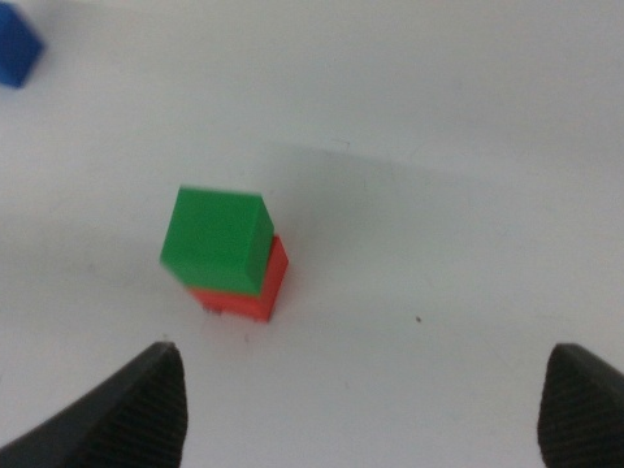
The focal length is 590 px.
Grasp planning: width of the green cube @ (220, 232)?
approx. 64 millimeters

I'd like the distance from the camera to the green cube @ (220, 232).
approx. 346 millimeters

